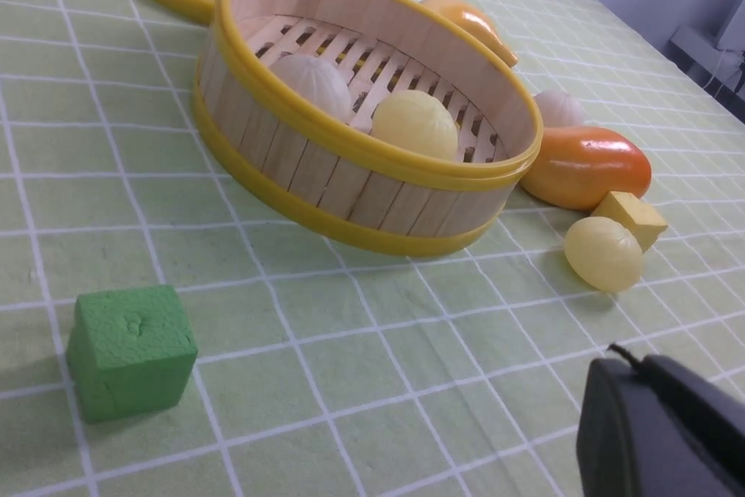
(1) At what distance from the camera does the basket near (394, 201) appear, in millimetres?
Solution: 350 millimetres
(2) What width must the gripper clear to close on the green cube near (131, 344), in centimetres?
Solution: 4.9 centimetres
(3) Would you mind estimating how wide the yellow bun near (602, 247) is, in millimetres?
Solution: 53 millimetres
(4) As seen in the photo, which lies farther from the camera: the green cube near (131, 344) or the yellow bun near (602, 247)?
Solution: the yellow bun
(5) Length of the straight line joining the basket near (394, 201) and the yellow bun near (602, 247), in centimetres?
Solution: 15.2 centimetres
